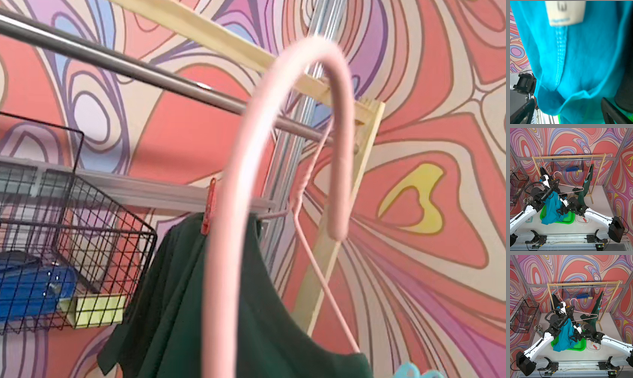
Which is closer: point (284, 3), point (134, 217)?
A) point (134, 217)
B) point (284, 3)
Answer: A)
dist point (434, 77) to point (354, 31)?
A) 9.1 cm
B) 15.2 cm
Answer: B)
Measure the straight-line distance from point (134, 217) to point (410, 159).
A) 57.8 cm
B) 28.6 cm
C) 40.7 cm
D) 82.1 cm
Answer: C)
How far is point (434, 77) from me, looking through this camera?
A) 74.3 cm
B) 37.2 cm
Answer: A)
